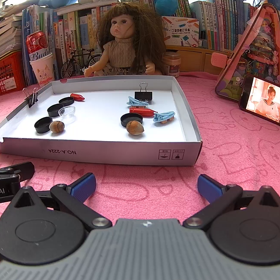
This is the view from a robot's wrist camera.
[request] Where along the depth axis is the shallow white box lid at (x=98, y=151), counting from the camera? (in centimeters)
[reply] 16.6 cm
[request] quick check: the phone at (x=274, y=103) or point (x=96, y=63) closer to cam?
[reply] The phone at (x=274, y=103)
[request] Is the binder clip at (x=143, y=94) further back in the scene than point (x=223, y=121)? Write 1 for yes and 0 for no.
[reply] 1
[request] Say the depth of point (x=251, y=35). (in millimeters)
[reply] 213 mm
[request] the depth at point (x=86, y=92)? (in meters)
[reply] 0.349 m
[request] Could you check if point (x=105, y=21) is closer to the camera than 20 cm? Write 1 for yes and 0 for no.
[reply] 0
